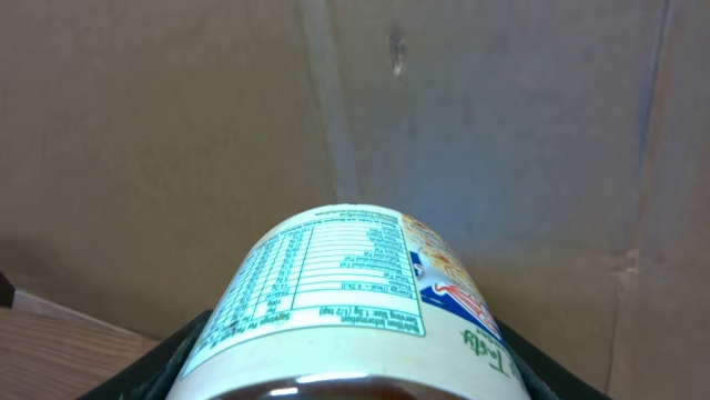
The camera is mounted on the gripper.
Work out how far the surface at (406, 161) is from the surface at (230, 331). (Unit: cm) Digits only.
13.6
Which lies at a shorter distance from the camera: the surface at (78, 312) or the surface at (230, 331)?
surface at (230, 331)
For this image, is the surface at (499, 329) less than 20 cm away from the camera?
Yes
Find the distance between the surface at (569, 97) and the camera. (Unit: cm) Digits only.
14.6
